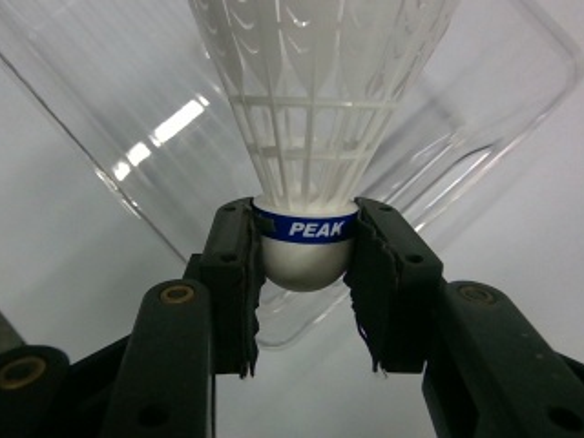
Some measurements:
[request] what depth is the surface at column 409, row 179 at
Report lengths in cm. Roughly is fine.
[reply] 22
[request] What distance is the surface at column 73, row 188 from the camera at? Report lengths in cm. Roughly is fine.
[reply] 20
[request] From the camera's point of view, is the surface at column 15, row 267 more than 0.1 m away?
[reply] yes
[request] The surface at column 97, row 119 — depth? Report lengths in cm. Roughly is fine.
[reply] 20
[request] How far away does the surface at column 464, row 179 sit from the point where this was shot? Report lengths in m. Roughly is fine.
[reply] 0.22
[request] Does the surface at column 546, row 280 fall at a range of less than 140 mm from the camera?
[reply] no
